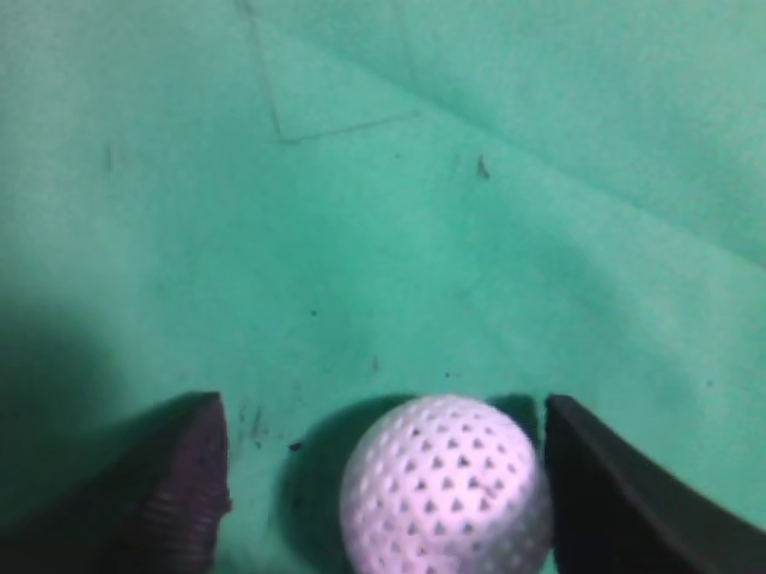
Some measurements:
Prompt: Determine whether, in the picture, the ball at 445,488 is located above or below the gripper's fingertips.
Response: Below.

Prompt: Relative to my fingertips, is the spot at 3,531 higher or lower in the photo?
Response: Lower.

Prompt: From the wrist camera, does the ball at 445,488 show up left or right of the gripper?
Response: Right.

